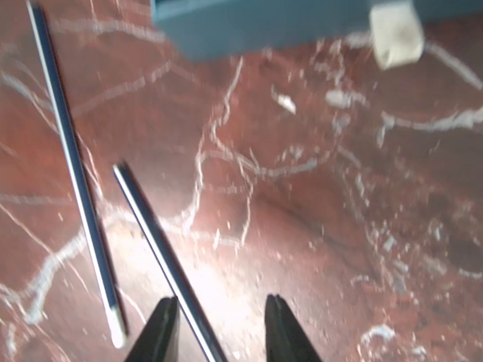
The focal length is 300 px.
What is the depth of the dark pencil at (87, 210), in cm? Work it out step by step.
Physical size ≈ 19.1 cm
Edges: (34, 4), (122, 346)
Size in pixels = √((122 − 34)² + (346 − 4)²) = 353 px
Depth = focal length × physical size ÷ size in pixels = 300 × 19.1 ÷ 353 = 16.2 cm
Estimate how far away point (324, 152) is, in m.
0.160
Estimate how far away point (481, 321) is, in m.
0.151
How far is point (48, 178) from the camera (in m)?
0.179
